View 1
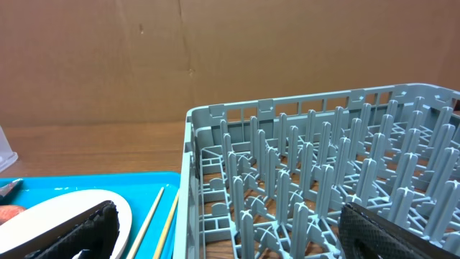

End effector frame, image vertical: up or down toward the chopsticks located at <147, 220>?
down
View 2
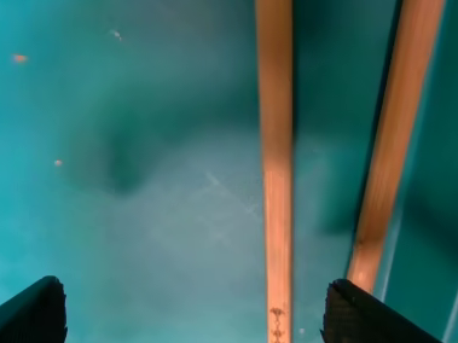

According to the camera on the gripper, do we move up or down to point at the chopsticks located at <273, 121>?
up
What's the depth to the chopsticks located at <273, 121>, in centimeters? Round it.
10 cm
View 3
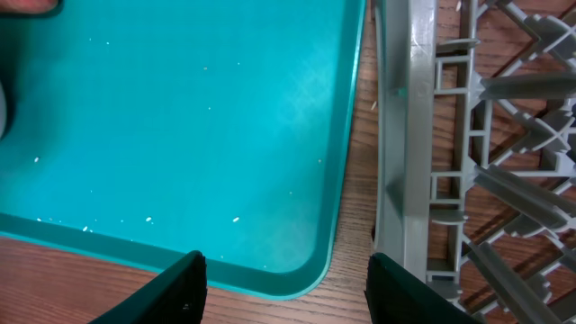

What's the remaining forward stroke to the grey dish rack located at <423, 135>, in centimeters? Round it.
3 cm
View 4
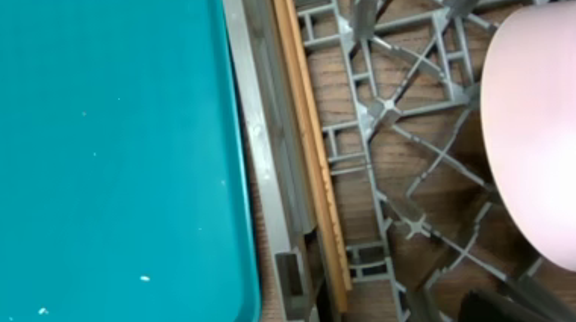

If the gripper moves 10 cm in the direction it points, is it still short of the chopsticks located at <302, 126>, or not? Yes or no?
yes
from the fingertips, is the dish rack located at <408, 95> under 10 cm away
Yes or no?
no
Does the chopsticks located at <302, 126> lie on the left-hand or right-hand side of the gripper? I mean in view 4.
right
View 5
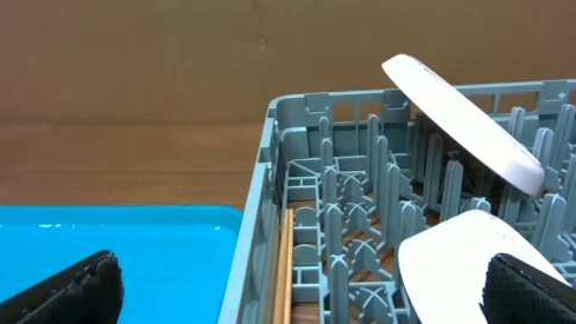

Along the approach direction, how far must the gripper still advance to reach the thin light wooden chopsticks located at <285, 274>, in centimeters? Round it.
16 cm
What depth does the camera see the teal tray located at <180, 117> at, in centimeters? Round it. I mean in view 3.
24 cm
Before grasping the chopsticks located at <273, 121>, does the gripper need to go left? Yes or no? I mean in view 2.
no
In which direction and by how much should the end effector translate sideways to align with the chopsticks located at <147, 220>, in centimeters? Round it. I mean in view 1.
11 cm to the left
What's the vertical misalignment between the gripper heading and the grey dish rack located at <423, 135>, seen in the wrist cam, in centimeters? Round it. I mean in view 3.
4 cm up
